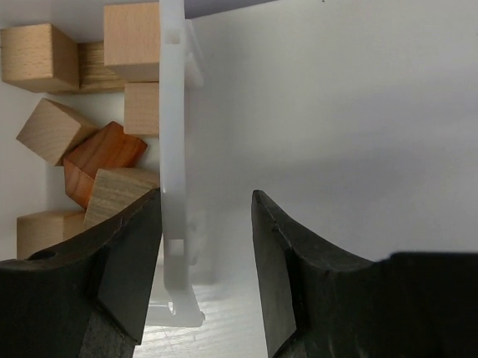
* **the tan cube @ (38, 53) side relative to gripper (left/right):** left
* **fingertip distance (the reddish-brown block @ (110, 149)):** 0.08 m
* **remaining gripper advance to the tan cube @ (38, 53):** 0.07 m
